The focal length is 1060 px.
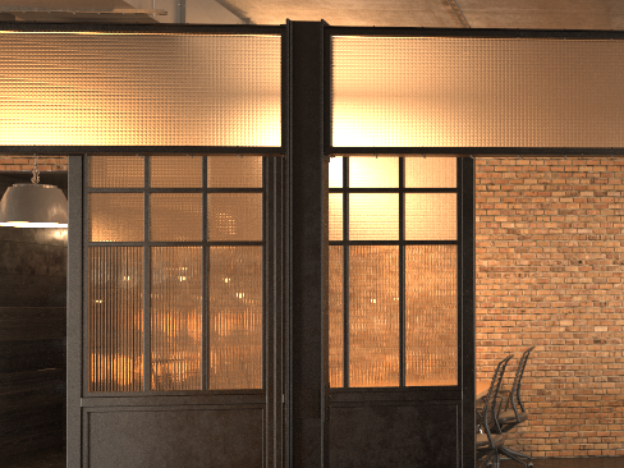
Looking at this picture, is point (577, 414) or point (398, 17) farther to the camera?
point (577, 414)

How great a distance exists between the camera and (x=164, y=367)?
6.71 m

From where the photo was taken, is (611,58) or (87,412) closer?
(611,58)

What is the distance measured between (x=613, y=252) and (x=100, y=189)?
4657 millimetres

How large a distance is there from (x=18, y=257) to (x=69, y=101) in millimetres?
6076

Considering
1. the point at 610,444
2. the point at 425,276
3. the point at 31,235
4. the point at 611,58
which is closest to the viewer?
the point at 611,58

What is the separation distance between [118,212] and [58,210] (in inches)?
51.6

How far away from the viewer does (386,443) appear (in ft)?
20.8

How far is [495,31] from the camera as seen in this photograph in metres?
5.24

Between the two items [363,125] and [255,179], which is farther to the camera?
[255,179]

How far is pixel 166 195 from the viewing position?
22.2 ft

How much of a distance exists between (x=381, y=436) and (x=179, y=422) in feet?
3.63

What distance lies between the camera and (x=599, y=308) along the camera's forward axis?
31.6ft

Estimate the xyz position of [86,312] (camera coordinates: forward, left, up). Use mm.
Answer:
(6833, 1156, -448)

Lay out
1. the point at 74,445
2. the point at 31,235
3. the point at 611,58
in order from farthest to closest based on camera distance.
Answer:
1. the point at 31,235
2. the point at 74,445
3. the point at 611,58

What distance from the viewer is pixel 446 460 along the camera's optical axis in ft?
20.5

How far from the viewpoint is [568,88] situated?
5157mm

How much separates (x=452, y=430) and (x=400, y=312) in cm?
74

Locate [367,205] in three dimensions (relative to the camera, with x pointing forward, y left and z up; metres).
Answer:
(6.46, -0.31, 0.17)

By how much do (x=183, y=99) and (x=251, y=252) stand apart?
124 centimetres

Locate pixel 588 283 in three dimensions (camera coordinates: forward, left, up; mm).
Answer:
(9698, -2400, -435)

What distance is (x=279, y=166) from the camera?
659cm

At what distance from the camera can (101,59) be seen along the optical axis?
18.9ft
